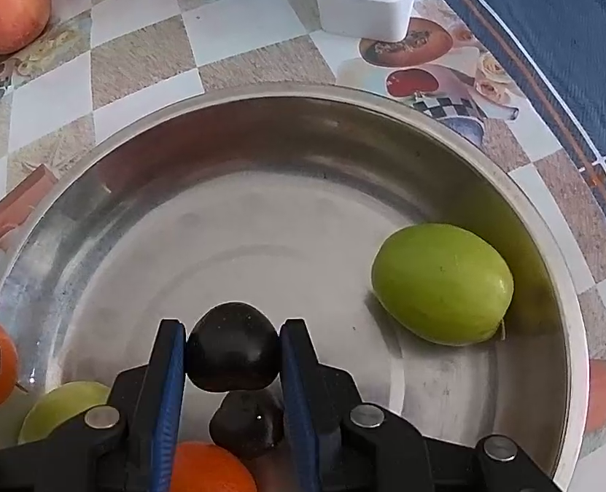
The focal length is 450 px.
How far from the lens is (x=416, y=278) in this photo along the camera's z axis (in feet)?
0.46

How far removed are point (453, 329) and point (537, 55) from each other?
16.3 centimetres

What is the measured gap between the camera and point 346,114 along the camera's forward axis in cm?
17.1

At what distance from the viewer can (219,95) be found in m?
0.18

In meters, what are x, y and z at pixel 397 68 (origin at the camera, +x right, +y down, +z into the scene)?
(0.051, -0.089, 0.212)

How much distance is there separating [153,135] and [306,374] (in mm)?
129

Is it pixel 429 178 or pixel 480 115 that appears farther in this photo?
pixel 480 115

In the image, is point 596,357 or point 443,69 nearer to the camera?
point 596,357

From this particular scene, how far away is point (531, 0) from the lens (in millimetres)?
219

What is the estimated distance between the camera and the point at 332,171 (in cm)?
18.6

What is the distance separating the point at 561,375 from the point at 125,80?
10.11 inches

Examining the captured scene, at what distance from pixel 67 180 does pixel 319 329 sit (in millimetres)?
124

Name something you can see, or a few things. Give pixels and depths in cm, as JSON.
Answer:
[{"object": "dark plum-like fruit", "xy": [233, 346], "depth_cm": 10.9}, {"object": "green fruit", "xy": [443, 284], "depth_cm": 13.6}, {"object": "steel basin", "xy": [485, 170], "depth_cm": 14.9}]

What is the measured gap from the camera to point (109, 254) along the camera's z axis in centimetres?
18.9

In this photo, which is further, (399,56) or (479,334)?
(399,56)

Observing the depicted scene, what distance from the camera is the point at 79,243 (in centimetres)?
18.2

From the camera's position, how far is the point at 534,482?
64 millimetres

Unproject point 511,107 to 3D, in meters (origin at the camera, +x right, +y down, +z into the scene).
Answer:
(0.103, -0.064, 0.193)
